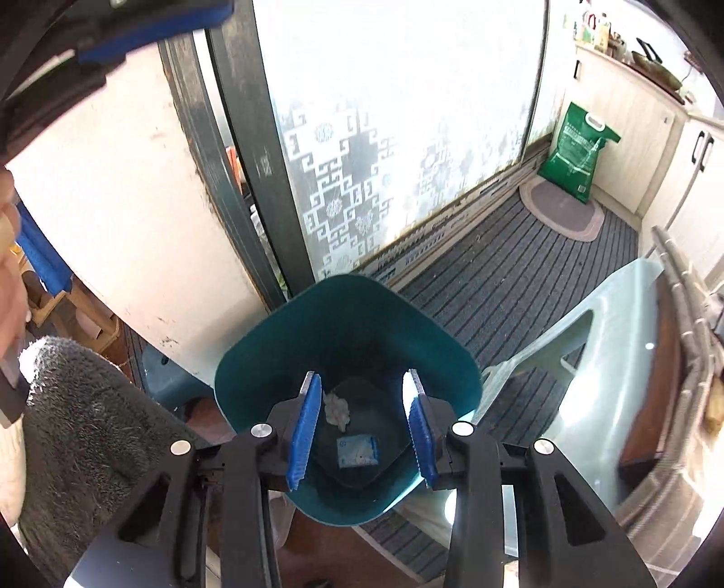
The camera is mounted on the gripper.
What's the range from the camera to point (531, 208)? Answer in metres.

0.841 m from the camera.

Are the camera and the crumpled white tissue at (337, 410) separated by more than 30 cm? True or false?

True.

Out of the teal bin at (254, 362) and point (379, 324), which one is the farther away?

Point (379, 324), it's more distant.

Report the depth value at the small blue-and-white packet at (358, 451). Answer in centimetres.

The small blue-and-white packet at (358, 451) sits about 44.0 cm away.

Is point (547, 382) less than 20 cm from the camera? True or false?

False.

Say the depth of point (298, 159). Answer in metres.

About 0.286 m from the camera.

